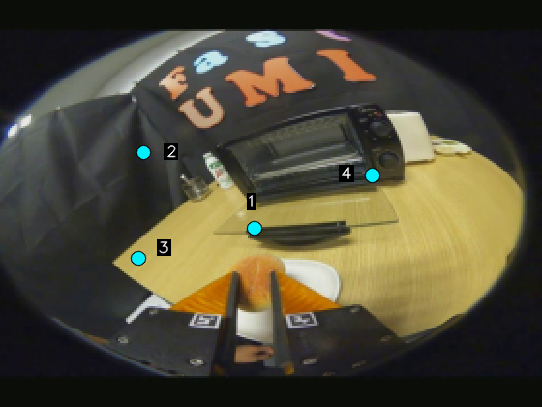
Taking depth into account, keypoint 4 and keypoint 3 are 591 millimetres apart.
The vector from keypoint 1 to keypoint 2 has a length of 1025 millimetres.
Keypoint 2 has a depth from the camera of 846 millimetres.
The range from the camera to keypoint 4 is 282 millimetres.
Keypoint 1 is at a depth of 256 millimetres.
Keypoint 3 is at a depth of 376 millimetres.
